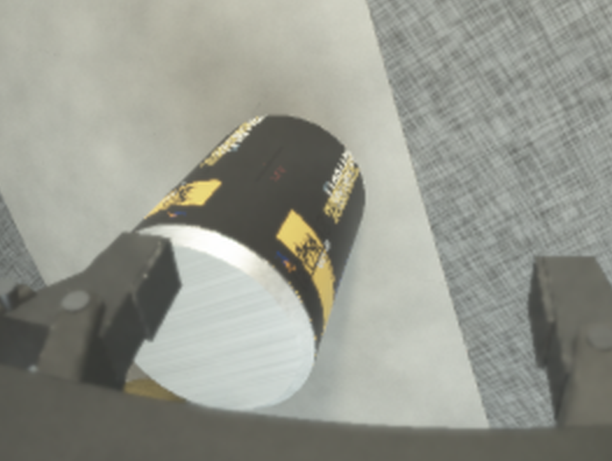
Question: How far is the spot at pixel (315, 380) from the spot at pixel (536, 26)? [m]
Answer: approx. 0.225 m

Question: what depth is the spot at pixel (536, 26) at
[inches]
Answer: approx. 8.6 in

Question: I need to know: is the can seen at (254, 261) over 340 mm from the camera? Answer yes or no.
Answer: no

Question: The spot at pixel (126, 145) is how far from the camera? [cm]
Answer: approx. 29.3 cm

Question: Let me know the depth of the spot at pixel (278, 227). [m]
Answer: approx. 0.187 m

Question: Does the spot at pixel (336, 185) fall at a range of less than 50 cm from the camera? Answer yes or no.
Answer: yes

